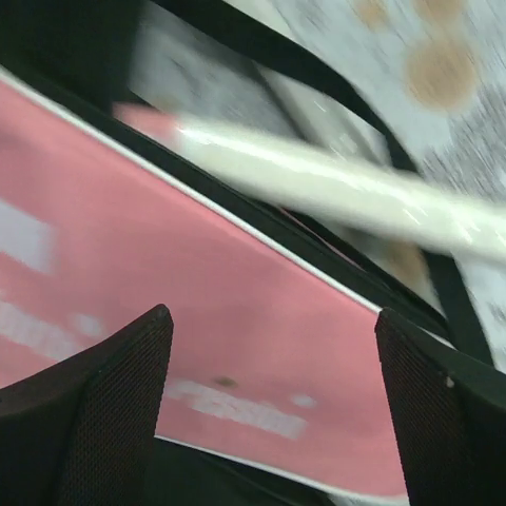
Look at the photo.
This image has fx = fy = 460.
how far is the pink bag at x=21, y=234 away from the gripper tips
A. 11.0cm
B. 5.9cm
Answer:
A.
